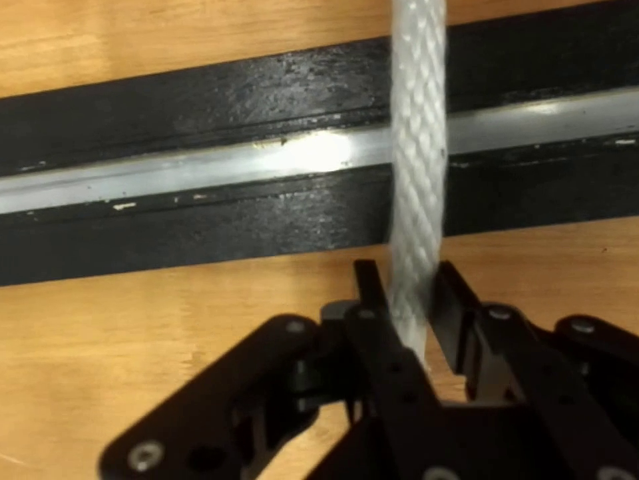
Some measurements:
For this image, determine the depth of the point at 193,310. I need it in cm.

Close to 23.6 cm.

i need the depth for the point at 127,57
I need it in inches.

Its depth is about 8.8 in.

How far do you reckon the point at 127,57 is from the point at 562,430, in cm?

Close to 22.4 cm.

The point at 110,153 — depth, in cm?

Approximately 17.2 cm.

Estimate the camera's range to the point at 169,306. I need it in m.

Approximately 0.237 m.

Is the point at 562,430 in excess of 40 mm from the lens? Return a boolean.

True

